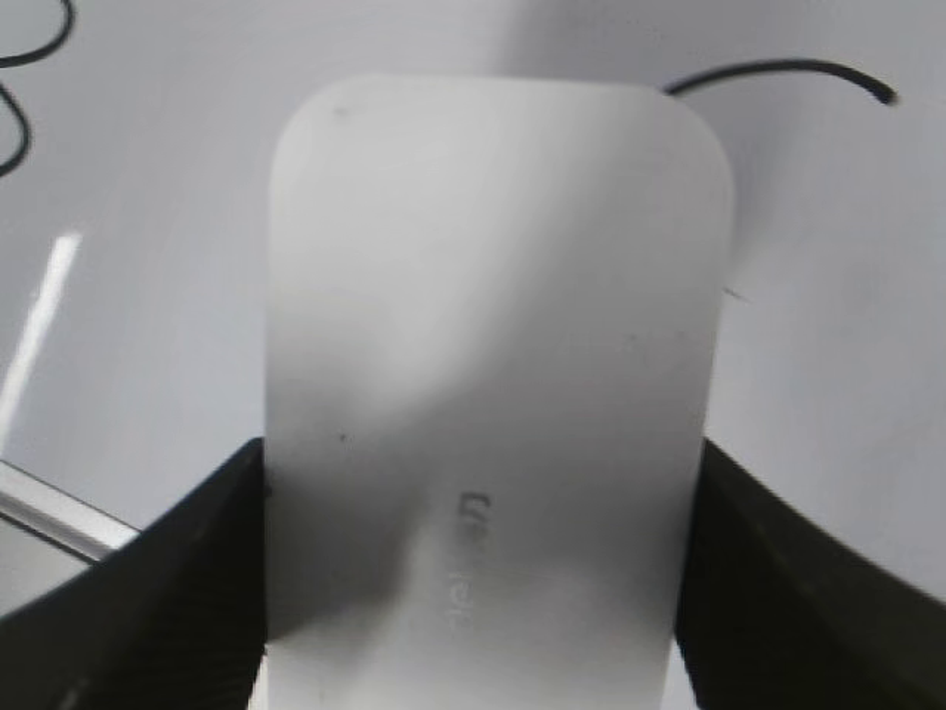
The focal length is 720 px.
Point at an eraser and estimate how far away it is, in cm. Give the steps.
Pixel: (495, 372)
Opposite edges: (267, 391), (707, 398)
Span in the image = √((707 - 267)² + (398 - 391)²) = 440 px
True span ≈ 6.0 cm
Depth = focal length · true span / span in the image = 720 · 6.0 / 440 = 9.8 cm
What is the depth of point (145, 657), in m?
0.066
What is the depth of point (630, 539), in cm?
10.0
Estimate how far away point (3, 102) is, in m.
0.253
